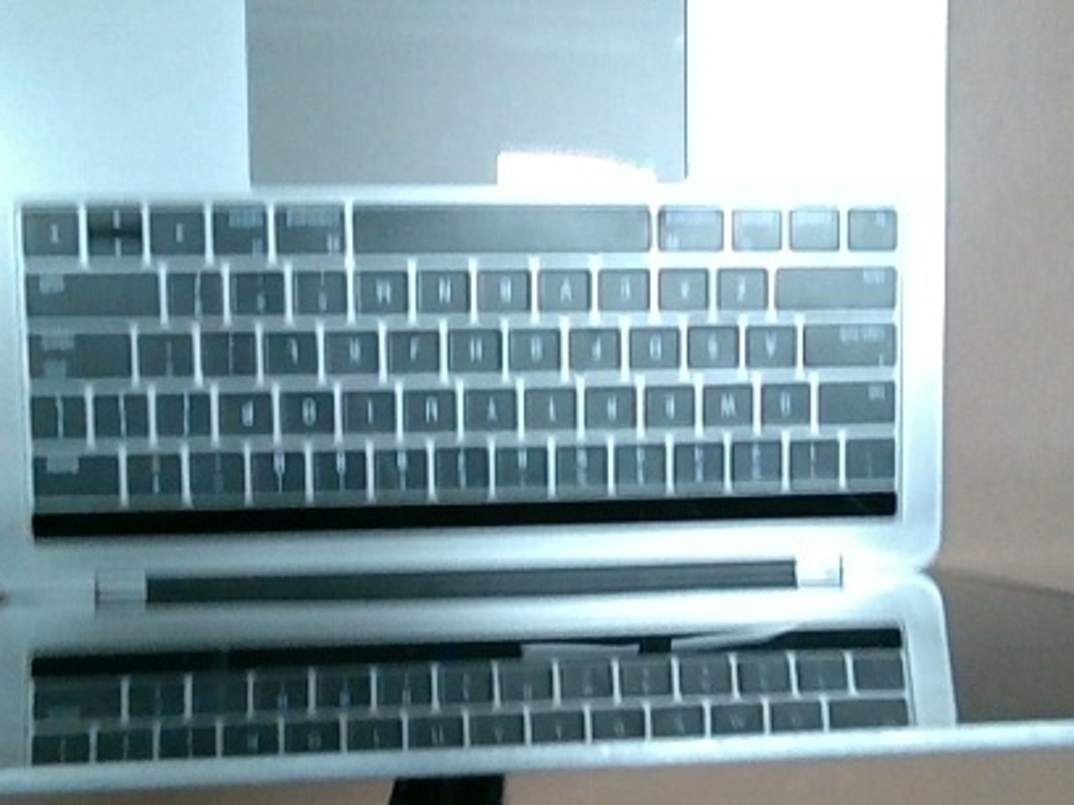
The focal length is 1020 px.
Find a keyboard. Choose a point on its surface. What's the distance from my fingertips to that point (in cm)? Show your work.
Where the fingertips would meet: at (457, 786), depth ≈ 16.4 cm
Keyboard: at (246, 351), depth ≈ 31.1 cm
Forward = object depth - fingertip depth = 31.1 - 16.4 = 14.7 cm
Right of the fingertips ≈ -7.4 cm
Down from the fingertips ≈ -7.7 cm
Total distance = √(forward² + right² + down²) = √(14.7² + (-7.4)² + (-7.7)²) = 18.2 cm
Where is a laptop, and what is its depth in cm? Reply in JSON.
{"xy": [456, 269], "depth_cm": 31.5}
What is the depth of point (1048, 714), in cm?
27.6
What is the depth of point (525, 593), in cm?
32.4
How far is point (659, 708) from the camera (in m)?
0.288
